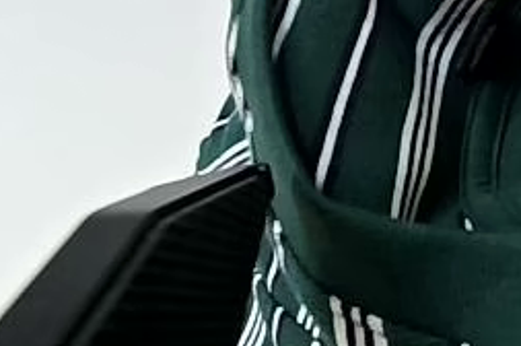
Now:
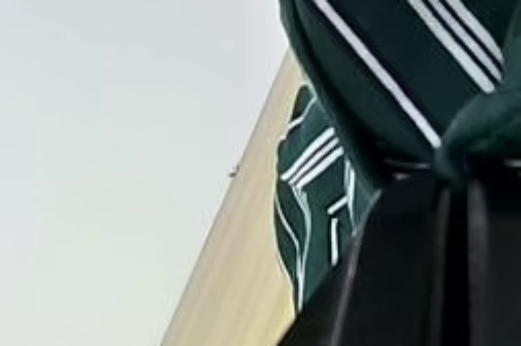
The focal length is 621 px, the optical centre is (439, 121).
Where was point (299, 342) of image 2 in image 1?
on the gripper
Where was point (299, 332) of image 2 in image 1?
on the gripper
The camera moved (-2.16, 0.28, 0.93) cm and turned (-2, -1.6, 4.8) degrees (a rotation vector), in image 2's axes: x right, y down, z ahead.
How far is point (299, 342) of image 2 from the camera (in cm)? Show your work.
Same point in image 1: it moves with the camera, so can't triangulate
Depth: about 6.4 cm
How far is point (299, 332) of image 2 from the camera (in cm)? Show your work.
Same point in image 1: it moves with the camera, so can't triangulate
Depth: about 6.5 cm
